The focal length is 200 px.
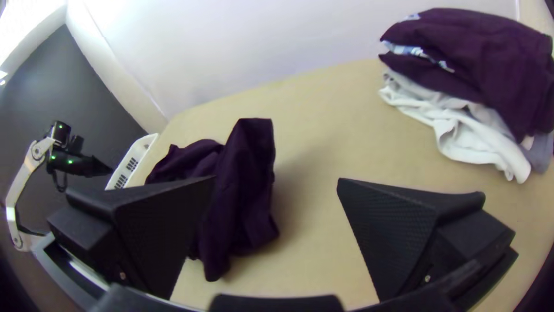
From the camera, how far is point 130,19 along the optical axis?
64.9cm

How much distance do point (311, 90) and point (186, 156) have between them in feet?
1.09

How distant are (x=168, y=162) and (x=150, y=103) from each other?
90.8 centimetres

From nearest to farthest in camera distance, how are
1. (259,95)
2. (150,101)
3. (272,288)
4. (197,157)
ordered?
(272,288)
(197,157)
(259,95)
(150,101)

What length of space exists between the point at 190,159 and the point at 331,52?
511 millimetres

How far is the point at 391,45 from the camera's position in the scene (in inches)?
10.40

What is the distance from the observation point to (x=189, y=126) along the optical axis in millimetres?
682

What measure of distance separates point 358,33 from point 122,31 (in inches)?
43.90

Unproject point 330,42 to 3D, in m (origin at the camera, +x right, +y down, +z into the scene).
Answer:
(0.163, -0.278, 0.554)

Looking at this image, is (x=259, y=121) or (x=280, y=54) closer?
(x=259, y=121)

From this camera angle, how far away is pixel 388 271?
5.4 centimetres

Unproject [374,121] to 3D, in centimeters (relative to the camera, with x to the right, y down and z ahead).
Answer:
(16.4, -1.9, 30.9)

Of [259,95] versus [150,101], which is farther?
[150,101]

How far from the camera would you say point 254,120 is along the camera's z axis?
26.9 centimetres

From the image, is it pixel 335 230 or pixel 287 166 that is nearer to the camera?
pixel 335 230

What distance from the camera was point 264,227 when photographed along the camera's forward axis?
228 millimetres

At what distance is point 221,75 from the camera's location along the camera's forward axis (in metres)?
0.79

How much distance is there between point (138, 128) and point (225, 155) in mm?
1700

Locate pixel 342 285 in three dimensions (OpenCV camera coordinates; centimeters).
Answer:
(7.3, 17.2, 16.5)

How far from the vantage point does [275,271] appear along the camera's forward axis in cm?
21.3

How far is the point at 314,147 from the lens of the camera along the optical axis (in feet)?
1.10

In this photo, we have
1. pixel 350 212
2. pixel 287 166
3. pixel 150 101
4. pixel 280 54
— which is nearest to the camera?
pixel 350 212

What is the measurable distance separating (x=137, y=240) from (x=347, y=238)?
0.744 feet
